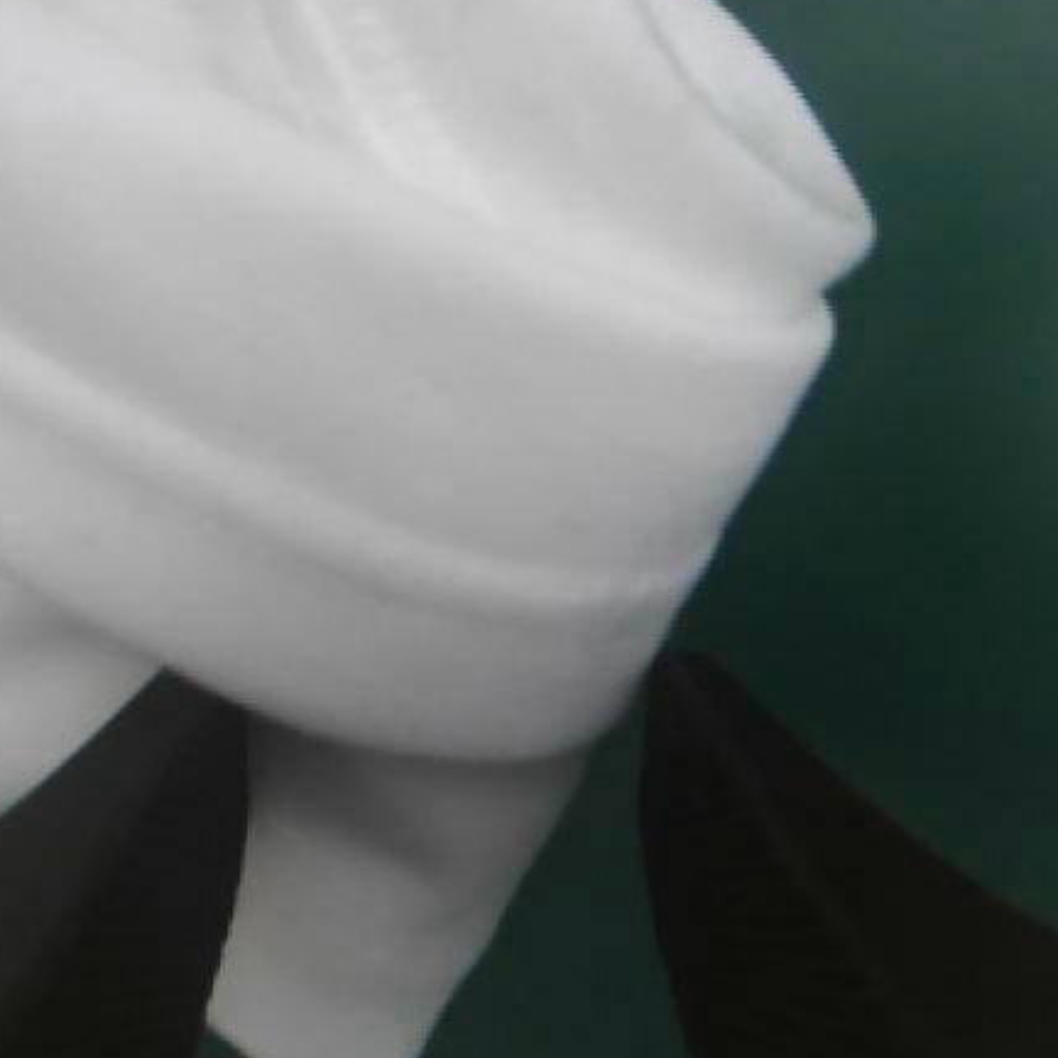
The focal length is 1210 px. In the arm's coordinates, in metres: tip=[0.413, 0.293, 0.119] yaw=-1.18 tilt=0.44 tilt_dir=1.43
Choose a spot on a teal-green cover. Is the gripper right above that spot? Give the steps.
Teal-green cover: at (963, 579)
Where the gripper would land: (445, 736)
Error right in the picture ≈ 0.047 m
Error up in the picture ≈ 0.016 m
Picture right, in the arm's axes = (cos(yaw), sin(yaw)) = (cos(-1.18), sin(-1.18)) = (0.381, -0.925)
Picture up, in the arm's axes = (-sin(yaw), cos(yaw)) = (0.925, 0.381)
Move = error right · picture right + error up · picture up = 0.047 · (0.381, -0.925) + 0.016 · (0.925, 0.381) = (0.033, -0.037) m
New position = tip + move = (0.413, 0.293) + (0.033, -0.037) = (0.446, 0.256) m
Distance to move = √(0.033² + (-0.037)²) = 0.050 m
Lined up (within 0.02 m)? 0.050 ≥ 0.02, so no
